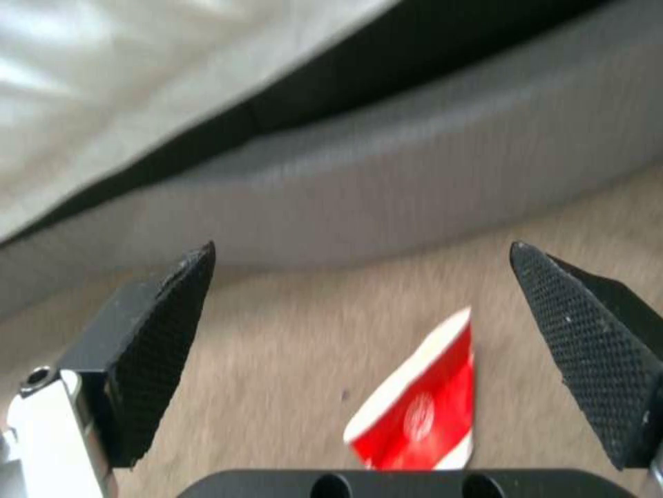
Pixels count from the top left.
### What's the distance between the spot at <648, 236> and the spot at <623, 124>? (Unit: mm)
99 millimetres.

### distance from camera to the spot at <525, 117>? (Unit: mm)
364 millimetres.

### Compute the norm of the vector from the spot at <525, 117> to the cup seen at <421, 407>. (Unit: mm)
262 millimetres.

### From where the camera sits, does the spot at <648, 236> lie nearer than the spot at <119, 113>? (Y/N)
N.

### Is the cup seen at <421, 407> nearer than 800 millimetres to the camera or not? (Y/N)
Y.

### Between the spot at <356, 159> and the spot at <119, 113>, what's the distance? (Unit: mm)
240 millimetres.

### Which is closer to where the photo was taken from, the spot at <623, 124> or the spot at <66, 127>?
The spot at <66, 127>.

### What distance is the spot at <356, 159> from the camera at? (Unit: mm)
383 millimetres.

